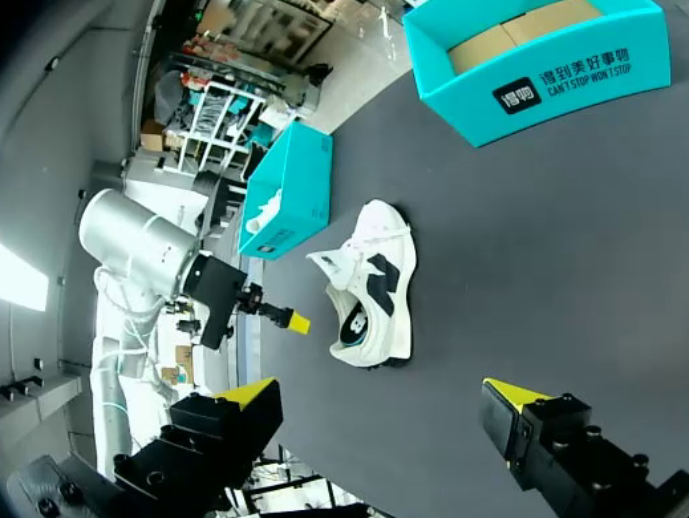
Is the surface at (195,279) further away from the camera than the surface at (566,231)?
1: No
2: Yes
2
How far into the scene is the surface at (341,381), counting from the camera?
1: 0.16 m
2: 0.56 m
3: 0.30 m
2
Give me the range from the camera to the surface at (174,383).
1: 7.27 m
2: 14.94 m
3: 1.72 m
4: 3.53 m
4
How far is the surface at (174,383) to the surface at (393,442)?
1: 4.51 m
2: 2.41 m
1
Estimate the distance from the camera to the surface at (299,52).
1: 3.96 m
2: 7.20 m
3: 13.07 m
4: 23.74 m
1
Depth reading at the surface at (174,114)?
1: 1.20 m
2: 2.93 m
3: 1.87 m
2
How far does the surface at (393,442) lie from the point of view of this shot?
1: 0.19 m
2: 0.41 m
2
